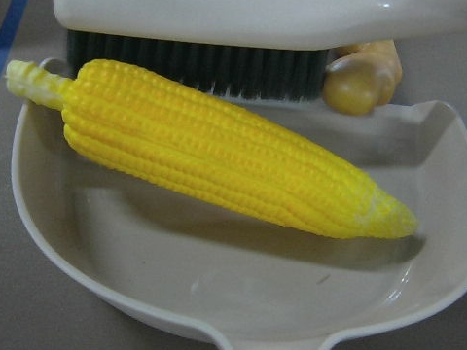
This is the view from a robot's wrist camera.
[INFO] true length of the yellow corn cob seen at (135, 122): 21.1 centimeters
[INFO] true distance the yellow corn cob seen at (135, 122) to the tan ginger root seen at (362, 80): 13.7 centimeters
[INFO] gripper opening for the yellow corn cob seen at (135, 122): 4.7 centimeters
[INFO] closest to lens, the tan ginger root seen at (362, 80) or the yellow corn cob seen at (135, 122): the yellow corn cob
